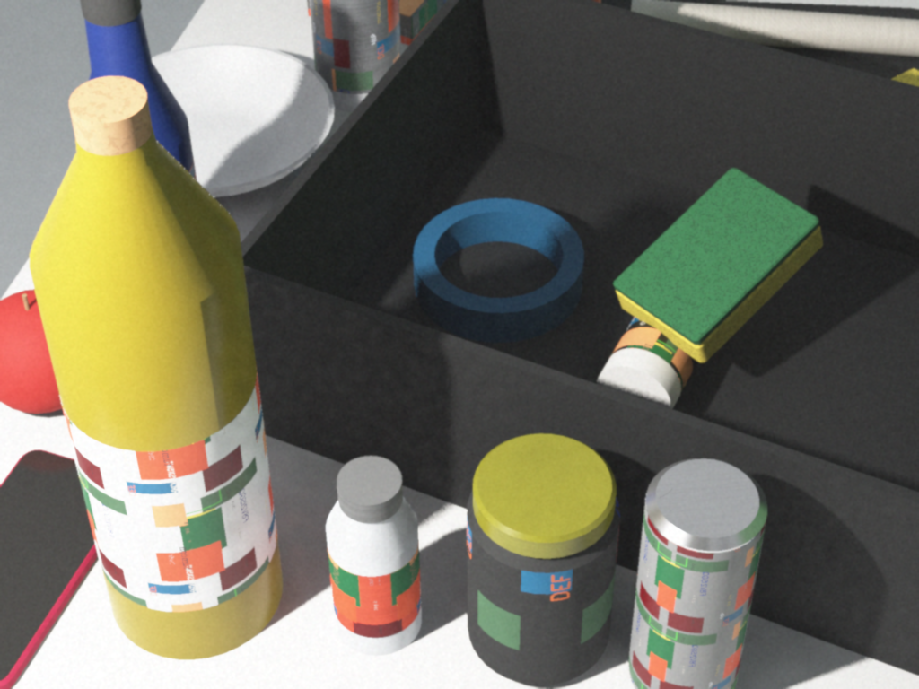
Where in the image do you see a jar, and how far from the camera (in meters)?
(541, 558), 0.797 meters

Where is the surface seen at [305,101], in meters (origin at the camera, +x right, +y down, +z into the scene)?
(-0.101, -0.159, 1.168)

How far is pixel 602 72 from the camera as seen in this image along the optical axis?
1.094m

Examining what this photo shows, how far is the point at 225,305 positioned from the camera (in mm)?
739

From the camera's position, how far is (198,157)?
1.150 meters

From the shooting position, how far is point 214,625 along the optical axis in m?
0.863

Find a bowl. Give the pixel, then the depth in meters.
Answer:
(247, 112), 1.183 meters

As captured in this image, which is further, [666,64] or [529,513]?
[666,64]

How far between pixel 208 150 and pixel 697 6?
0.351m

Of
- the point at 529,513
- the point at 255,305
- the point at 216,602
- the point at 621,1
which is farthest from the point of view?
the point at 621,1

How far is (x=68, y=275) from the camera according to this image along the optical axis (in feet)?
2.343

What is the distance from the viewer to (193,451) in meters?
0.775

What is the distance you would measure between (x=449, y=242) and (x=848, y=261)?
24.2 cm

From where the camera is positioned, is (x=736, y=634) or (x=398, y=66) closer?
(x=736, y=634)

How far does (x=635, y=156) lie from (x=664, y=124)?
36mm

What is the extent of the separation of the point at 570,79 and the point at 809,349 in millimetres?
230

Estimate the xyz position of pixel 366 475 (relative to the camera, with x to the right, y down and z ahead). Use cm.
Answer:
(-4.3, 6.0, 82.1)

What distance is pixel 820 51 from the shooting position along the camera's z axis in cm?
123.1

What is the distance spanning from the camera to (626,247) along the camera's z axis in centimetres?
108.8
